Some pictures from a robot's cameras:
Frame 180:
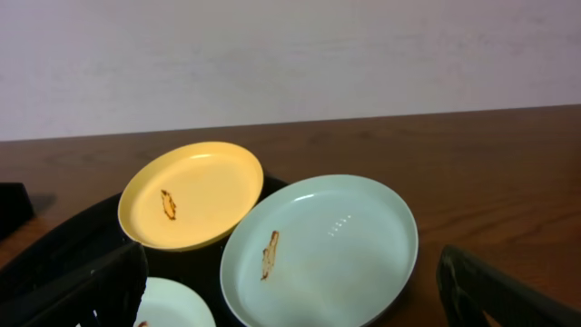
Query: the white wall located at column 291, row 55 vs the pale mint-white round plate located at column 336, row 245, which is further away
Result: Given the white wall located at column 291, row 55 and the pale mint-white round plate located at column 336, row 245, the farther one from the lens is the white wall.
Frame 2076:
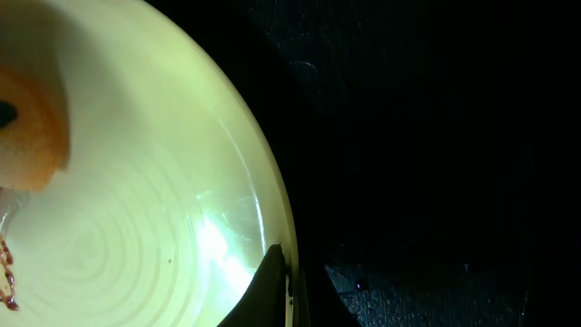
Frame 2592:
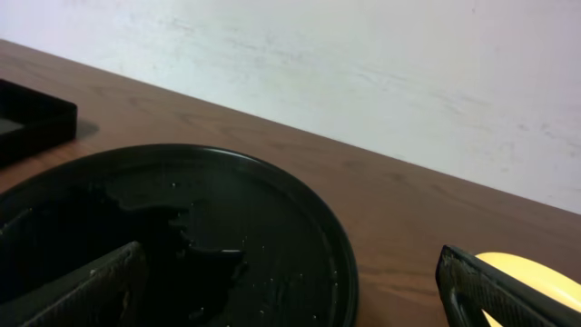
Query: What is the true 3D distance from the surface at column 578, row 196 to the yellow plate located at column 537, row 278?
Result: Taking depth into account, the surface at column 578, row 196 and the yellow plate located at column 537, row 278 are 33.1 cm apart.
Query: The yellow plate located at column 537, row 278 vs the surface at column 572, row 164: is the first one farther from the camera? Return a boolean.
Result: False
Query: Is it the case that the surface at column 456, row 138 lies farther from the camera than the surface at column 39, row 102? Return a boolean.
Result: True
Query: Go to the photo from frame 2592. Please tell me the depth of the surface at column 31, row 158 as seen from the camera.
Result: The distance from the camera to the surface at column 31, row 158 is 38.3 cm.
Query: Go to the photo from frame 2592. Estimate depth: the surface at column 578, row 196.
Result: The surface at column 578, row 196 has a depth from the camera of 55.0 cm.
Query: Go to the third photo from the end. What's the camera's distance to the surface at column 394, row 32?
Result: From the lens, the surface at column 394, row 32 is about 50.1 cm away.
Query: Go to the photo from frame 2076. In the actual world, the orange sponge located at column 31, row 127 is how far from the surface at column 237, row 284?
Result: A straight line from the orange sponge located at column 31, row 127 to the surface at column 237, row 284 would be 9.7 cm long.
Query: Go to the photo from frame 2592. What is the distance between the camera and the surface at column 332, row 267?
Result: The distance between the camera and the surface at column 332, row 267 comes out to 32.2 cm.
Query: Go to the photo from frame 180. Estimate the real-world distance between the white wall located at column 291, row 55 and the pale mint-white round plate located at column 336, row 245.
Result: From the white wall located at column 291, row 55 to the pale mint-white round plate located at column 336, row 245 it is 36.0 cm.
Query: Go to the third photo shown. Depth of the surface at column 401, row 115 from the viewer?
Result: The surface at column 401, row 115 sits 56.8 cm from the camera.
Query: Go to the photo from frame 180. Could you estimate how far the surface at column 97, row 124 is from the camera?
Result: The depth of the surface at column 97, row 124 is 62.2 cm.
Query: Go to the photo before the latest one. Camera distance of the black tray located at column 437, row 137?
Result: The black tray located at column 437, row 137 lies at roughly 9.1 cm from the camera.
